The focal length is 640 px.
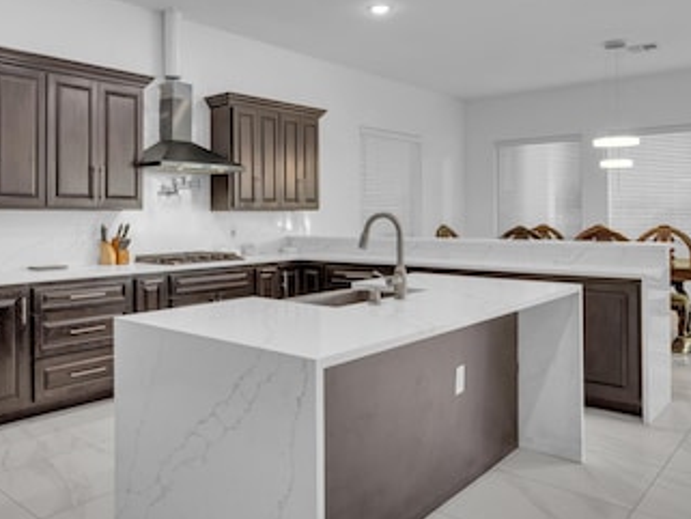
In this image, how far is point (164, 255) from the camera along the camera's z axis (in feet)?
16.2

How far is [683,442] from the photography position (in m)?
3.72

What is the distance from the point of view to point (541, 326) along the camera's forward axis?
349cm

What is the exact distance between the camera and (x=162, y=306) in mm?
4309

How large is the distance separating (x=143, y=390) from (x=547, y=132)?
306 inches

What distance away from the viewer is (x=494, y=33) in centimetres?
610

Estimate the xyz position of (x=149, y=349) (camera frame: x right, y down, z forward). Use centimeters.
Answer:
(-65, 30, 207)

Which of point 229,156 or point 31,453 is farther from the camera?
point 229,156

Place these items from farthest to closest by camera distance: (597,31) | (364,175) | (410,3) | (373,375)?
(364,175), (597,31), (410,3), (373,375)

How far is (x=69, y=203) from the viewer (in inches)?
161

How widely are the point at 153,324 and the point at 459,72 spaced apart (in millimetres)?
6417

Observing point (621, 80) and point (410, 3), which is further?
point (621, 80)

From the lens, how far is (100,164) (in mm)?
4264

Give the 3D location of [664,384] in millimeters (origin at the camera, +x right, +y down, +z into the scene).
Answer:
(1914, 752, 4293)

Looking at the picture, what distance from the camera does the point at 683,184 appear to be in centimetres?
801

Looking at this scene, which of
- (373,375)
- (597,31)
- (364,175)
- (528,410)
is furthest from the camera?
(364,175)

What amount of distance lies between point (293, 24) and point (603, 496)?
4.29 metres

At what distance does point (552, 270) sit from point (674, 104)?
4748mm

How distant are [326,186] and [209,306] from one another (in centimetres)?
453

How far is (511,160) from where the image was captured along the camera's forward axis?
363 inches

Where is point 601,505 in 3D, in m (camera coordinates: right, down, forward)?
(1.04, 1.02, 2.91)

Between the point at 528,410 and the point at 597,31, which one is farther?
the point at 597,31

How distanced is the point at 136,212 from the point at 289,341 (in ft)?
11.3
